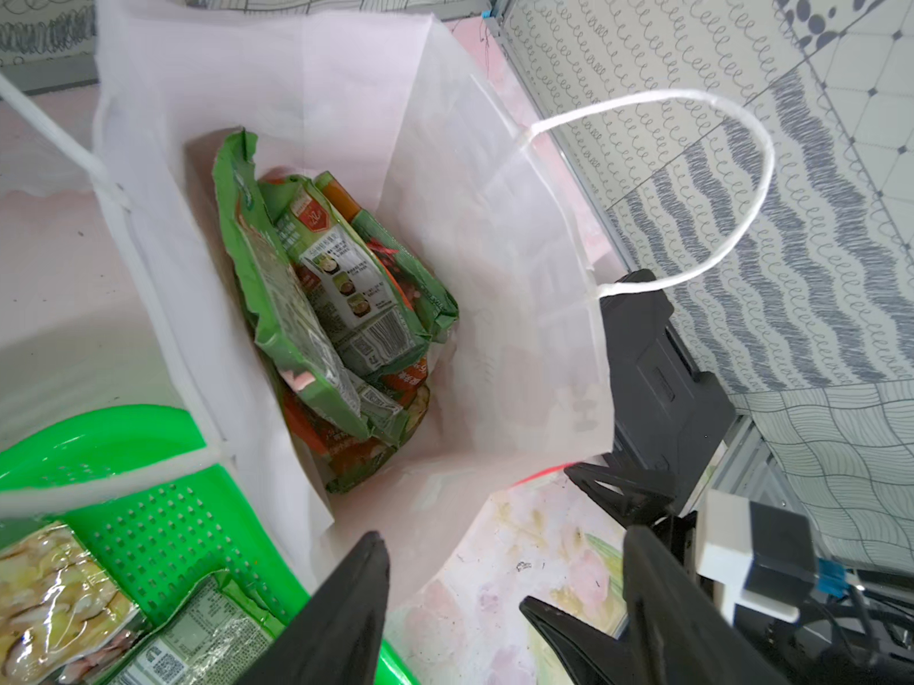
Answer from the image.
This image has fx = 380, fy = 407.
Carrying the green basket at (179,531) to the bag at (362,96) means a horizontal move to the right in the frame.
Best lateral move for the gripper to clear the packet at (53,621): right.
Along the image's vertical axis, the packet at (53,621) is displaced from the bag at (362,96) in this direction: down.
